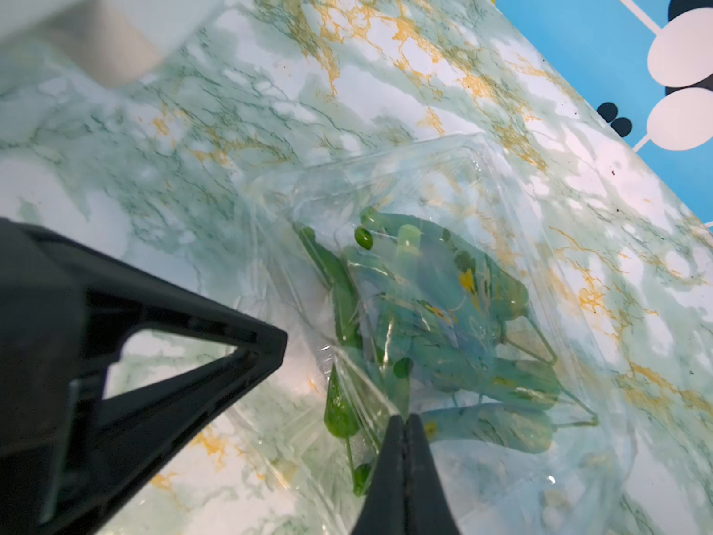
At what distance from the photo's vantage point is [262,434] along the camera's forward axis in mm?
170

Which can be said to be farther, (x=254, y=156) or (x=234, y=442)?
(x=254, y=156)

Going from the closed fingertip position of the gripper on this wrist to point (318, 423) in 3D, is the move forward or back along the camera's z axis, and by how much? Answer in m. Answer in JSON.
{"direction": "forward", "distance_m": 0.080}

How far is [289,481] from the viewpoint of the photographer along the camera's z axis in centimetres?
16.5

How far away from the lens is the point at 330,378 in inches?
6.36

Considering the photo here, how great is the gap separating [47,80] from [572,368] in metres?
0.392

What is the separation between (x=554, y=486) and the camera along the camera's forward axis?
0.181m

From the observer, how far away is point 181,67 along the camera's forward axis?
0.227m

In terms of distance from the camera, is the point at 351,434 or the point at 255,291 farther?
the point at 255,291

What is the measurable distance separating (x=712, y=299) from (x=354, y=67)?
1.283ft

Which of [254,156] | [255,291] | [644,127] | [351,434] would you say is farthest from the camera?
[644,127]

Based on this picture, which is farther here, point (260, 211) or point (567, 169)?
point (567, 169)

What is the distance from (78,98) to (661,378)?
455 mm

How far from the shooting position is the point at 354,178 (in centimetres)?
22.3

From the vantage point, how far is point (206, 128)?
21.6 cm

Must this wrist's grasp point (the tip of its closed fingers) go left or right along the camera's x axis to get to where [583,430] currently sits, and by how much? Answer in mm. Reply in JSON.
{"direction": "right", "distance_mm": 146}

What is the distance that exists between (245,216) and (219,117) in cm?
7.3

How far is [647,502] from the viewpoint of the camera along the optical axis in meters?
0.185

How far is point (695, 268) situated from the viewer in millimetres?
252

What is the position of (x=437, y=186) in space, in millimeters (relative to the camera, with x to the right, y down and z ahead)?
(66, -61, 232)

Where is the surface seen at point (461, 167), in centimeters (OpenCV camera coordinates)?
(9.0, -7.8, 24.1)

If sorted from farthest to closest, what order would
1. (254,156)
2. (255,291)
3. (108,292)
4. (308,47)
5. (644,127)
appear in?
(644,127) → (308,47) → (254,156) → (255,291) → (108,292)

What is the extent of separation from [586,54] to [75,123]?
1.427 feet

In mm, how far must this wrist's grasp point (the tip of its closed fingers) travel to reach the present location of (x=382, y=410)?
53

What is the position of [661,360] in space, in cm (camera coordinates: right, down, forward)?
(25.2, 7.2, 21.7)

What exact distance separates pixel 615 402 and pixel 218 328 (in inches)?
10.53

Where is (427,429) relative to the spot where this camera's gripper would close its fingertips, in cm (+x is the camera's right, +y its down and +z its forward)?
(2.6, 3.3, 6.5)
